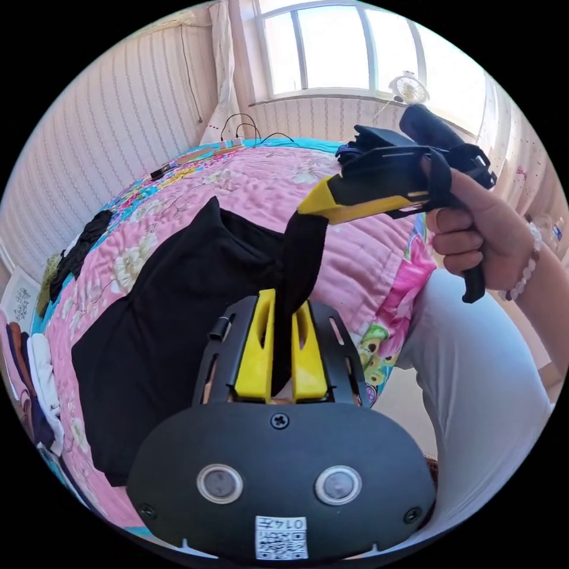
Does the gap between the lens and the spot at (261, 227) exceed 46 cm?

no

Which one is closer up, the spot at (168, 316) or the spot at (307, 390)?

Closer: the spot at (307, 390)

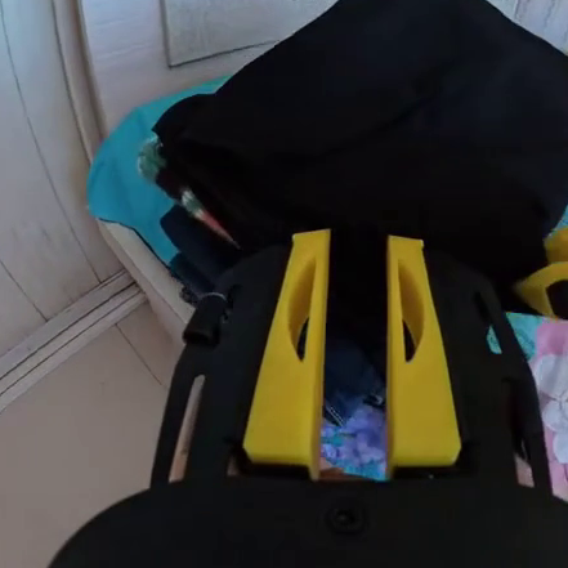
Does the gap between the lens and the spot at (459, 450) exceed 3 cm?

yes

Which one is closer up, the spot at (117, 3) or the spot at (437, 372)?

Closer: the spot at (437, 372)

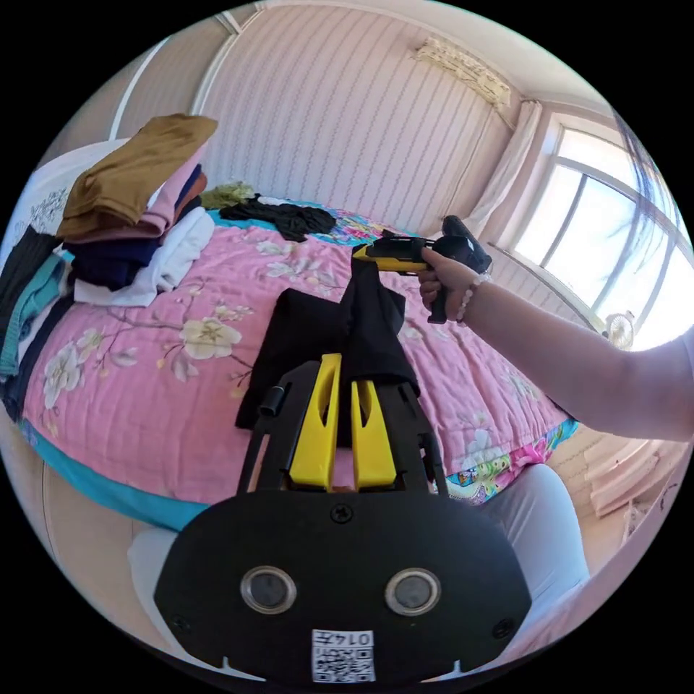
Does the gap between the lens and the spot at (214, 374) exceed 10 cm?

yes

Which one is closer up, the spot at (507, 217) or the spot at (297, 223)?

Closer: the spot at (297, 223)

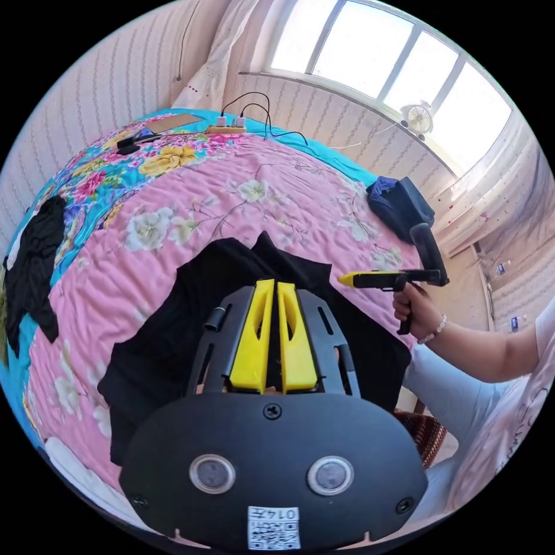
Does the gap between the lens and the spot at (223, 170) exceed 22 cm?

yes

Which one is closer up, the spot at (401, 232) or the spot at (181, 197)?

Closer: the spot at (181, 197)

